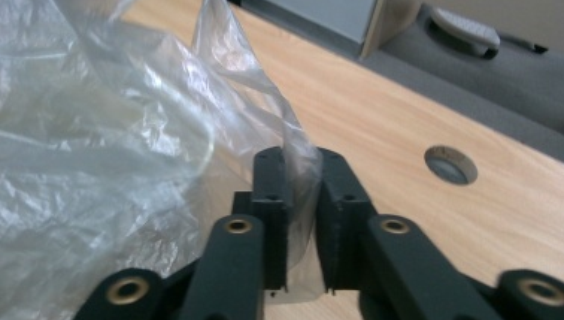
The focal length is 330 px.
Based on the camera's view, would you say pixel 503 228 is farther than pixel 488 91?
No

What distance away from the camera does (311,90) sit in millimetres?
368

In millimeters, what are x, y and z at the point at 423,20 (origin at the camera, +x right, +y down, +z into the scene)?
(797, -792, 1850)

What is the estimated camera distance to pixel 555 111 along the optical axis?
4.580 feet

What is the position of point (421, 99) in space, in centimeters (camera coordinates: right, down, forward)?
(16.0, -7.0, 37.9)

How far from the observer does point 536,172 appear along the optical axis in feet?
1.051

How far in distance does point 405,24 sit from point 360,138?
1.659 m

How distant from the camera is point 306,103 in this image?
35.2cm

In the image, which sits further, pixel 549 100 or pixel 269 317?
pixel 549 100

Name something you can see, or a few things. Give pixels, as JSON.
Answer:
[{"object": "bag", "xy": [64, 124]}]

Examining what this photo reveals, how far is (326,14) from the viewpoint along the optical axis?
151.9 cm

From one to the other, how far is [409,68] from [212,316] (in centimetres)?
164.3

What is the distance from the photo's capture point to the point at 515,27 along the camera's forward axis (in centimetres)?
113.7

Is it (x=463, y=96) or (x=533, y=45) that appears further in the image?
(x=533, y=45)

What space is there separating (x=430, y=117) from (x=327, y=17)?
132.5 centimetres

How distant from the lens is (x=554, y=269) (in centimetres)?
25.4

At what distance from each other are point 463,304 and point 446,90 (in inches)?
61.64

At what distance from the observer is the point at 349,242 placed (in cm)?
7.6
